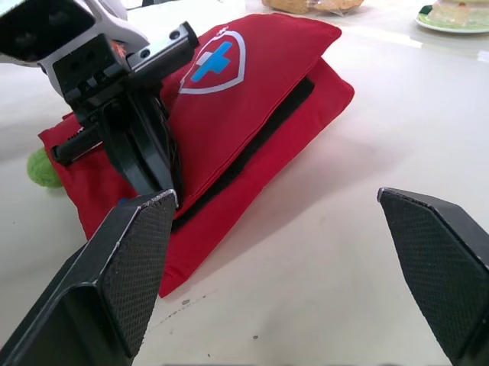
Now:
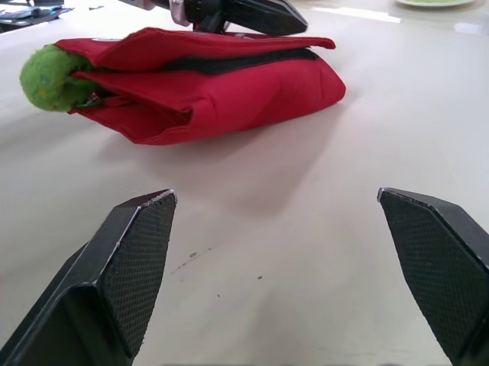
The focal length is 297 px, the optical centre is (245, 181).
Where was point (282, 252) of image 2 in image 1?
[281, 308]
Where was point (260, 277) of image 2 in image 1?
[255, 337]
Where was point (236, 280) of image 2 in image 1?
[229, 337]
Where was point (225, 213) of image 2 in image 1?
[223, 255]
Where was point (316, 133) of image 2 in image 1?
[327, 169]
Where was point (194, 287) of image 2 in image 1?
[184, 341]
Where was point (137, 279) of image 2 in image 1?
on the gripper
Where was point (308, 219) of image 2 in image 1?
[311, 271]
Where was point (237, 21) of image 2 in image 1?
hidden
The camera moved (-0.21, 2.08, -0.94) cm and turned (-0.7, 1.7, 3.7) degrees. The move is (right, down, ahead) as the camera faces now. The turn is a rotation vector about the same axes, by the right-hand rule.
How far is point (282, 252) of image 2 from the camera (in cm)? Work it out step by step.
Same point in image 1: (281, 308)
Lens distortion: small
With the camera's turn undone = (281, 308) rotated by (0.7, -1.7, -3.7) degrees = (280, 301)
Disparity in y = 301 - 252 = 49 px
Pixels from centre = 301 - 181 = 120 px
Depth = (focal length * move down - pixels from centre * move ahead) / disparity = (297 * 2.08 - 120 * (-0.94)) / 49 = (617.76 - (-112.8)) / 49 = 730.56 / 49 = 14.9 cm
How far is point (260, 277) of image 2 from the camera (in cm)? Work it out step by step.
Same point in image 1: (255, 337)
Lens distortion: small
With the camera's turn undone = (255, 337) rotated by (0.7, -1.7, -3.7) degrees = (256, 332)
Disparity in y = 332 - 277 = 55 px
Pixels from centre = 332 - 181 = 151 px
Depth = (focal length * move down - pixels from centre * move ahead) / disparity = (297 * 2.08 - 151 * (-0.94)) / 55 = (617.76 - (-141.94)) / 55 = 759.7 / 55 = 13.8 cm
